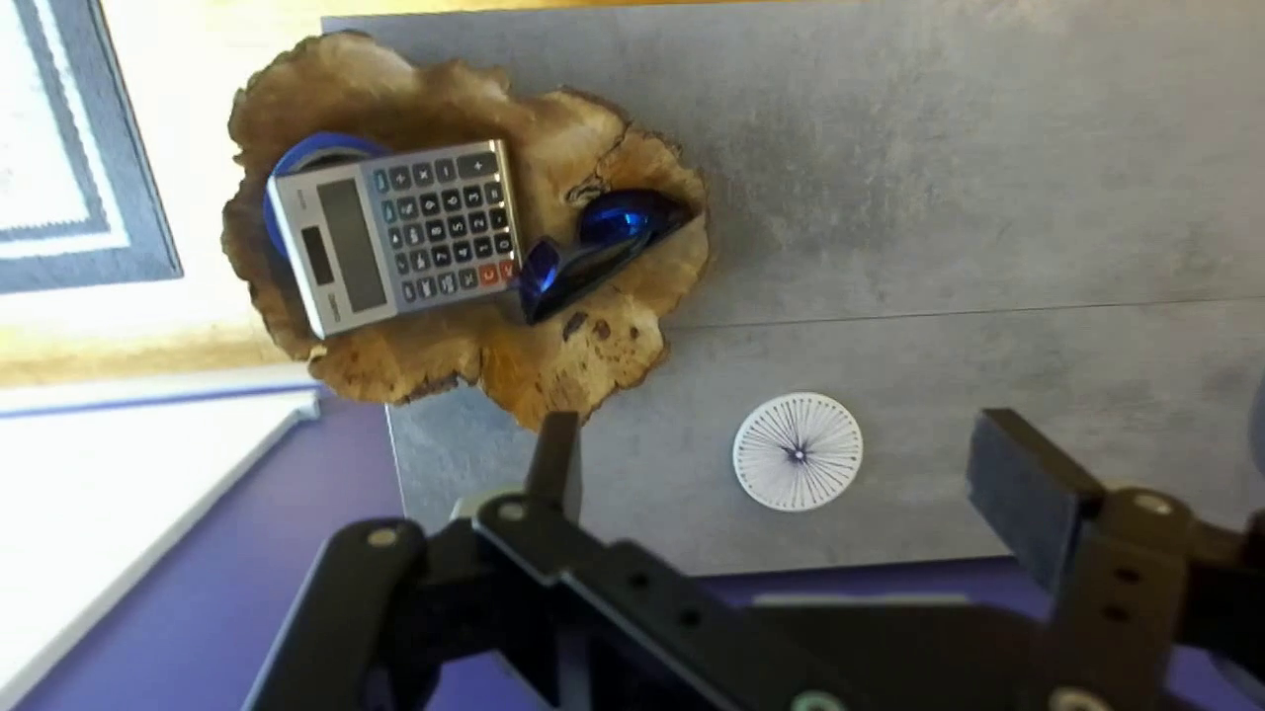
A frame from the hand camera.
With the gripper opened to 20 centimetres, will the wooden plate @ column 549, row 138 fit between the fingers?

No

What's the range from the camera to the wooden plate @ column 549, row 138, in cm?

47.5 centimetres

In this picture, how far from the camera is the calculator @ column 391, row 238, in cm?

46.8 centimetres

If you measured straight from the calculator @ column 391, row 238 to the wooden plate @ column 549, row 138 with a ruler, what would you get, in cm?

12.1 centimetres

